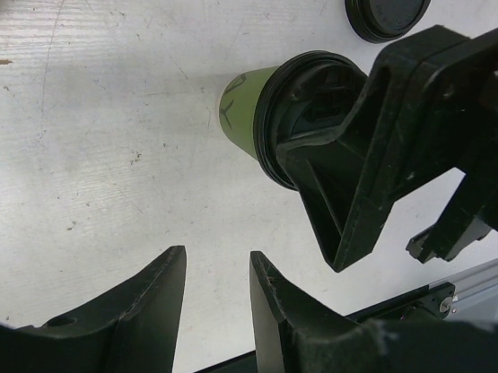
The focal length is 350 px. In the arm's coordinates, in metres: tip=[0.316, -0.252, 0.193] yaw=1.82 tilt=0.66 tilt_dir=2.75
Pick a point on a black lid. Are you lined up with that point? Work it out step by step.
Black lid: pixel (380, 19)
Going straight down, the gripper lands at: (137, 166)
Offset right in the image ≈ 0.227 m
Offset up in the image ≈ 0.122 m
Image right, in the arm's axes = (cos(yaw), sin(yaw)) = (cos(1.82), sin(1.82)) = (-0.247, 0.969)
Image up, in the arm's axes = (-sin(yaw), cos(yaw)) = (-0.969, -0.247)
Move = offset right * image right + offset up * image up = 0.227 * (-0.247, 0.969) + 0.122 * (-0.969, -0.247) = (-0.174, 0.190) m
Target = tip + move = (0.316, -0.252) + (-0.174, 0.190) = (0.142, -0.062) m
Length of the move = sqrt((-0.174)^2 + 0.190^2) = 0.258 m
Lined up (within 0.02 m)? 0.258 >= 0.02, so no
